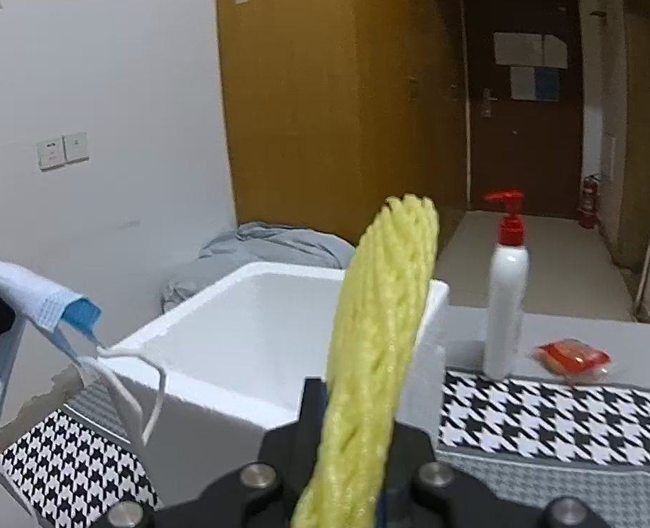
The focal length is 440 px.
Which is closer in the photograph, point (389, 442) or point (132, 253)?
point (389, 442)

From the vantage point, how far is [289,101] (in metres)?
1.526

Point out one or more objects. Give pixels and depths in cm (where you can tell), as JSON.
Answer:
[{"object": "black-and-white houndstooth cloth", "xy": [592, 428], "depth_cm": 34.1}, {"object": "yellow foam net sleeve", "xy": [380, 363]}, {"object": "white pump bottle", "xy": [507, 292], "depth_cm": 39.9}, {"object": "red packet", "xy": [571, 356], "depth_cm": 41.9}]

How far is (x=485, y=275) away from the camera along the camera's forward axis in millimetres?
2506

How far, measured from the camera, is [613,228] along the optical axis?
8.323 ft

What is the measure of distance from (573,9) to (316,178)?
304.2cm

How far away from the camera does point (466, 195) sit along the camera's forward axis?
374.9cm

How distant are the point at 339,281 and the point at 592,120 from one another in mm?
3766

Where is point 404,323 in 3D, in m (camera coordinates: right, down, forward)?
(0.019, 0.014, 0.101)

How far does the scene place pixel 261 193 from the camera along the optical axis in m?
1.727

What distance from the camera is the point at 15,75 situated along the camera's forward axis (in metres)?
0.862

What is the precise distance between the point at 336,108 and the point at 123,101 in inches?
28.55

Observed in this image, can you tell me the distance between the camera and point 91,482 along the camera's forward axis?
1.092 feet

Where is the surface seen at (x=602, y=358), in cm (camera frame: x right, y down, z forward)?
(30.6, 10.2, 40.3)

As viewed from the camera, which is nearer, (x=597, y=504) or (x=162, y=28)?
(x=597, y=504)

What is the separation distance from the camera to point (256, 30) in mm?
1476

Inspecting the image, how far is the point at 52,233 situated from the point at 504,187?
11.700 feet

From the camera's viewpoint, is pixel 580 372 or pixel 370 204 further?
pixel 370 204
